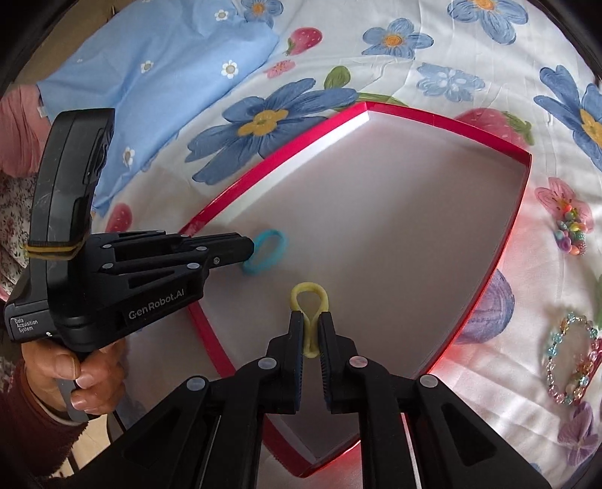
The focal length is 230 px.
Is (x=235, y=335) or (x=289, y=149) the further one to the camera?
(x=289, y=149)

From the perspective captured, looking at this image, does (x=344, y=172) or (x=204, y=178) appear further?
(x=204, y=178)

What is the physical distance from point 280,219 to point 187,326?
4.59 inches

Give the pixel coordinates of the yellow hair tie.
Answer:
(309, 301)

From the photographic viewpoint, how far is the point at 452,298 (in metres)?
0.116

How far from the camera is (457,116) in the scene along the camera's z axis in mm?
211

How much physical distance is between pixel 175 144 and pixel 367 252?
0.455 metres

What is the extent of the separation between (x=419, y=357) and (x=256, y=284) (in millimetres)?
120

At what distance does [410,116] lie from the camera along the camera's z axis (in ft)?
0.692

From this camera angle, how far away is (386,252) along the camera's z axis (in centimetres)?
14.9

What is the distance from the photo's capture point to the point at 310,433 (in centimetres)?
10.0

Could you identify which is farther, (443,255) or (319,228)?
(319,228)

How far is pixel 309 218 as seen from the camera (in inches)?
7.41

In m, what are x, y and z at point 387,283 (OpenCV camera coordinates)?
(0.051, 0.016, 0.137)

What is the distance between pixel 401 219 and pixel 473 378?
0.393ft

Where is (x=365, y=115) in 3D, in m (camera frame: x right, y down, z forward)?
(0.077, -0.182, 0.250)

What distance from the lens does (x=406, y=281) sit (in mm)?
133

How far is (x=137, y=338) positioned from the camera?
0.483 ft
